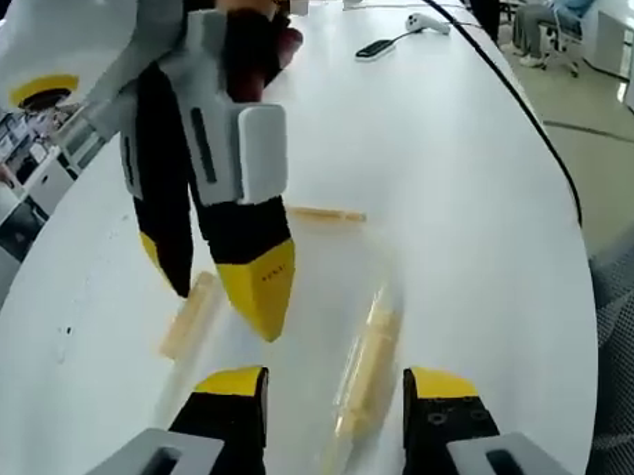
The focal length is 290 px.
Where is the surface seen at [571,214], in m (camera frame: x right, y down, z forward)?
(0.241, -0.021, 0.200)

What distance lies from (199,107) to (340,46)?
0.71 meters

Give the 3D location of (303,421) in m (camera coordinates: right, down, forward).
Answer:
(-0.012, 0.128, 0.175)

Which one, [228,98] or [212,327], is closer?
[228,98]

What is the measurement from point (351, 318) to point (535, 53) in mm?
3472

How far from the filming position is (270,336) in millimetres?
124

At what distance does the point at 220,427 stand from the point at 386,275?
0.601 ft

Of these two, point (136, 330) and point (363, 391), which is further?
point (136, 330)

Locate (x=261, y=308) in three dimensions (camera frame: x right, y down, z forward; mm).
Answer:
(-23, 29, 115)

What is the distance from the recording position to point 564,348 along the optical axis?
143 mm

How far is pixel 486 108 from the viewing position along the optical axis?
1.069ft

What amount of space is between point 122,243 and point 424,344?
1.387ft

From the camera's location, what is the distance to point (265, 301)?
0.12 meters

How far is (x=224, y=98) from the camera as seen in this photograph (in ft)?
0.26

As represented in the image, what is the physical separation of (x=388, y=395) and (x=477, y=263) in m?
0.12

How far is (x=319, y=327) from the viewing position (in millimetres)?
216

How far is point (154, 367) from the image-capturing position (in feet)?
0.77

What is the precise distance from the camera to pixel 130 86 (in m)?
0.10

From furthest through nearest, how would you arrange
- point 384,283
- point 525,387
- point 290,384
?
1. point 384,283
2. point 290,384
3. point 525,387

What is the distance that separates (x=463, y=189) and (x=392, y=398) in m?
0.20

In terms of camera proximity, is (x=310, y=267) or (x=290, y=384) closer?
(x=290, y=384)

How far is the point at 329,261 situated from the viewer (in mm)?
251

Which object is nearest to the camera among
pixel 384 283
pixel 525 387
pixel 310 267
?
pixel 525 387
